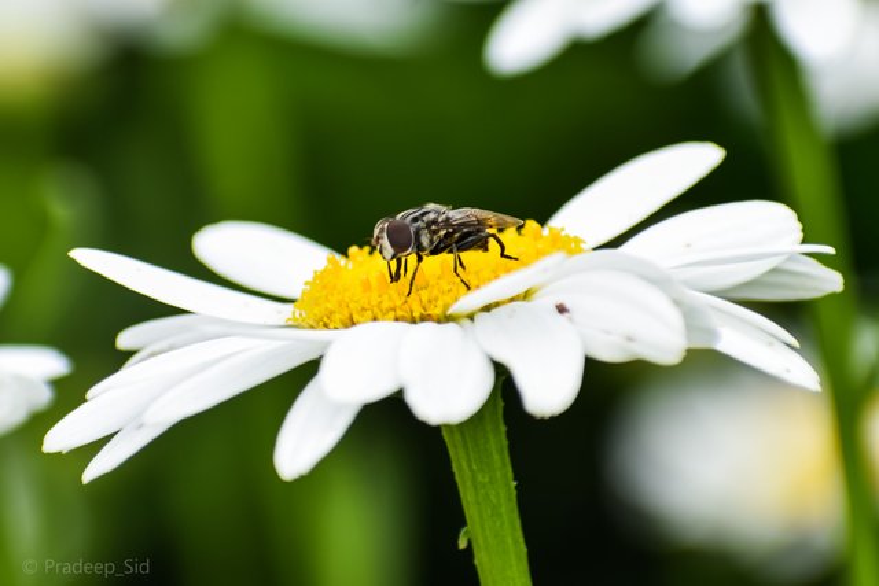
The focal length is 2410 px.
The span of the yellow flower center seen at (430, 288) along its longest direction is 1.8 centimeters.
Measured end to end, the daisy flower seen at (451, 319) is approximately 4.4 centimeters.
